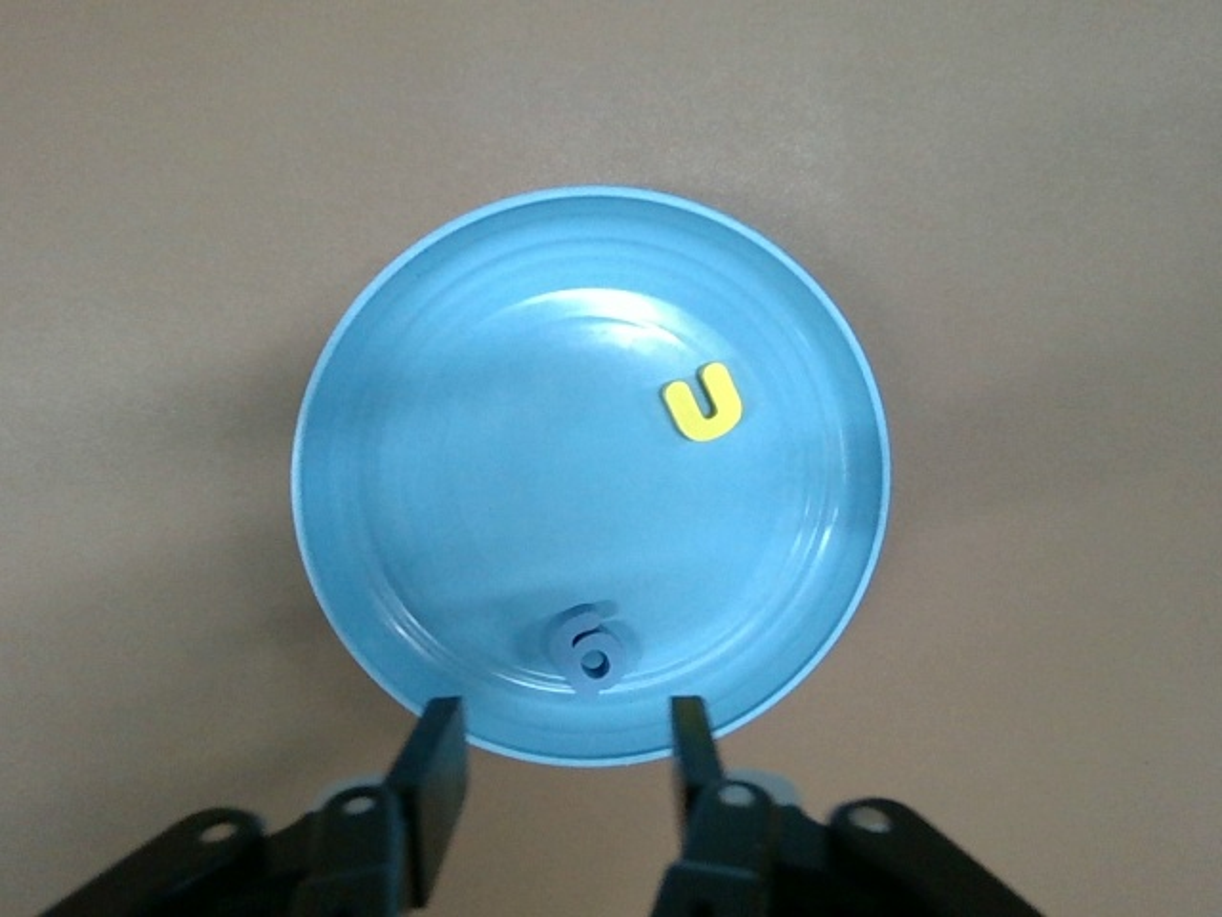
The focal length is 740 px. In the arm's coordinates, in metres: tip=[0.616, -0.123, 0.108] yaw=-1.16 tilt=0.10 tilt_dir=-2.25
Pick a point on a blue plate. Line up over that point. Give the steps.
Blue plate: pixel (558, 543)
Where the gripper would land: (568, 564)
Gap right in the image ≈ -0.003 m
Gap up in the image ≈ 0.008 m
Image right, in the arm's axes = (cos(yaw), sin(yaw)) = (cos(-1.16), sin(-1.16)) = (0.399, -0.917)
Image up, in the arm's axes = (-sin(yaw), cos(yaw)) = (0.917, 0.399)
Move = gap right × image right + gap up × image up = -0.003 × (0.399, -0.917) + 0.008 × (0.917, 0.399) = (0.006, 0.006) m
Target = tip + move = (0.616, -0.123) + (0.006, 0.006) = (0.622, -0.117) m
Length of the move = √(0.006² + 0.006²) = 0.008 m
Lined up to begin with (within 0.02 m)? 0.008 < 0.02, so yes
